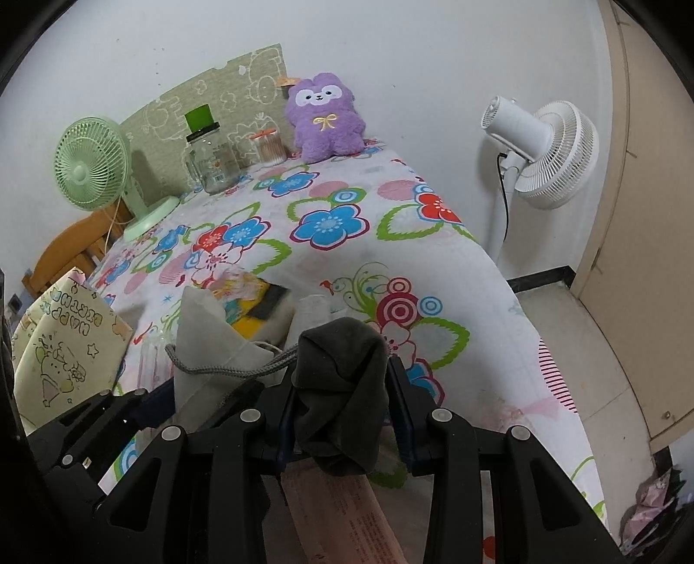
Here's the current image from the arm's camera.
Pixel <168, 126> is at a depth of 45 centimeters.
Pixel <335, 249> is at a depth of 24 centimeters.
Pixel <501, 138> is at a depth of 43 centimeters.
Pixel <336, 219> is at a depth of 27 centimeters.
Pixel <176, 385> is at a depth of 11 centimeters.
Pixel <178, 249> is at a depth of 33 centimeters.
